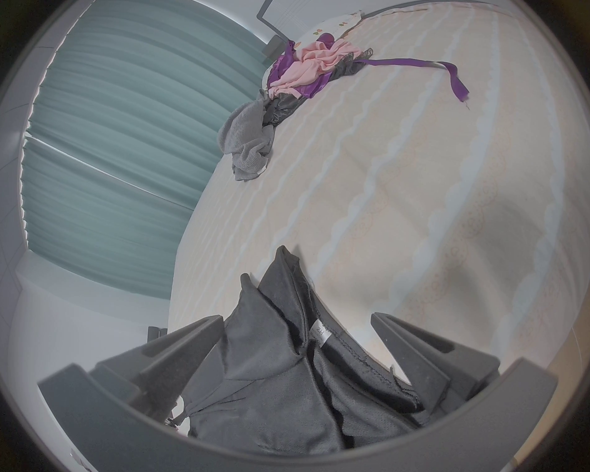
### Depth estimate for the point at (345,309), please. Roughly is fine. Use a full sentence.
Seen from the camera, the point at (345,309) lies at a depth of 125 mm.

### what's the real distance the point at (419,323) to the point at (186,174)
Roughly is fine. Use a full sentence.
The Euclidean distance from the point at (419,323) to the point at (186,174) measures 1757 mm.

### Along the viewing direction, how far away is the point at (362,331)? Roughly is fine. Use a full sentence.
The estimated depth of the point at (362,331) from the camera is 108 mm.

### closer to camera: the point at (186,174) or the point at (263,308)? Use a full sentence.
Of the point at (186,174) and the point at (263,308), nearest the camera position is the point at (263,308).

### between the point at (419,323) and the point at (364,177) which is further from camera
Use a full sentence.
In this photo, of the point at (419,323) and the point at (364,177), the more distant one is the point at (364,177).

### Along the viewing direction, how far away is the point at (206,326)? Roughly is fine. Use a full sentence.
The point at (206,326) sits 70 mm from the camera.

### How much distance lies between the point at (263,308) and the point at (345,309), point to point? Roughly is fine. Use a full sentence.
distance from the point at (263,308) to the point at (345,309) is roughly 93 mm

